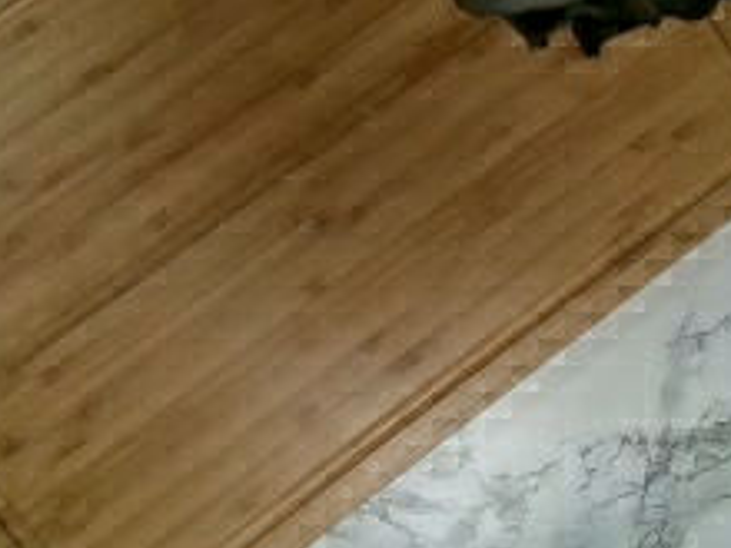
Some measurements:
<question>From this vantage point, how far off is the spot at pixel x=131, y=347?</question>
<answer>0.45 m</answer>
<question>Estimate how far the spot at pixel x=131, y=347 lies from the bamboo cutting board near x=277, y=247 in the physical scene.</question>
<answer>0.08 m</answer>
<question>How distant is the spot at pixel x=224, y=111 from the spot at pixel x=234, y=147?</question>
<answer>0.02 m</answer>
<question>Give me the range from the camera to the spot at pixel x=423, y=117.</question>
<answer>0.46 m</answer>
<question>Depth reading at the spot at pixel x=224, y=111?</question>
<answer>0.47 m</answer>
